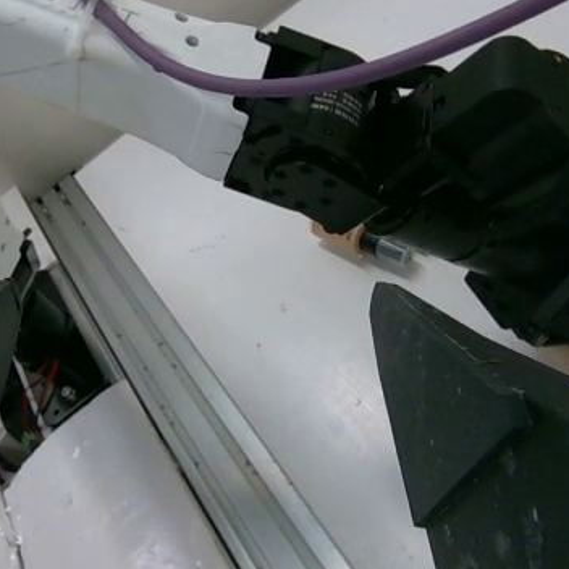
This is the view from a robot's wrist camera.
Which direction and how far sideways to align the fingertips with the aluminium rail near (x=168, y=367), in millimeters?
Left 39 mm.
What distance is the aluminium rail near (x=168, y=367) from the camera at, in millimeters?
About 577 mm.
